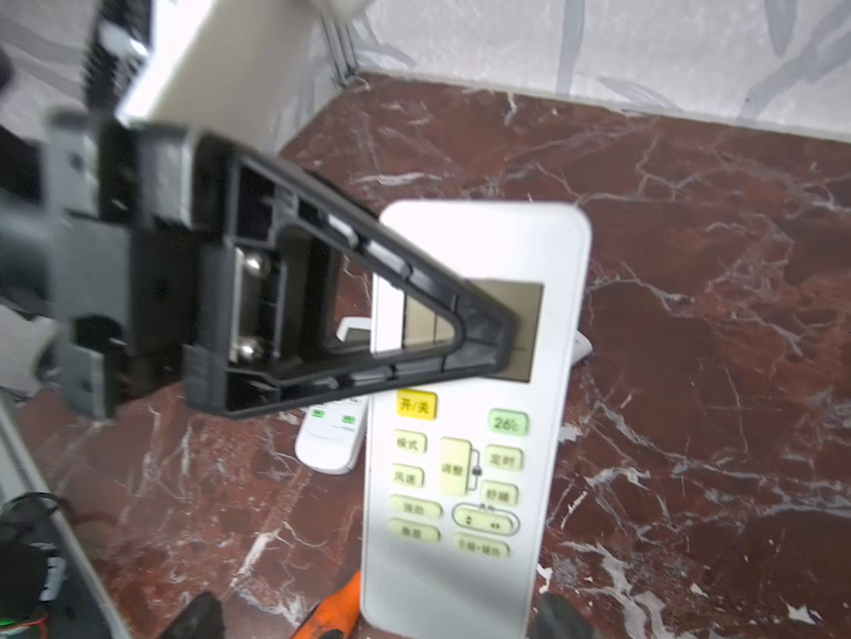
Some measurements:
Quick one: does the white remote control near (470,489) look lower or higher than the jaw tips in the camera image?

higher

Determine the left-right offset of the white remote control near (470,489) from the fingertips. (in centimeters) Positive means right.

3.0

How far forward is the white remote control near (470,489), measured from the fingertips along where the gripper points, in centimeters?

3.3

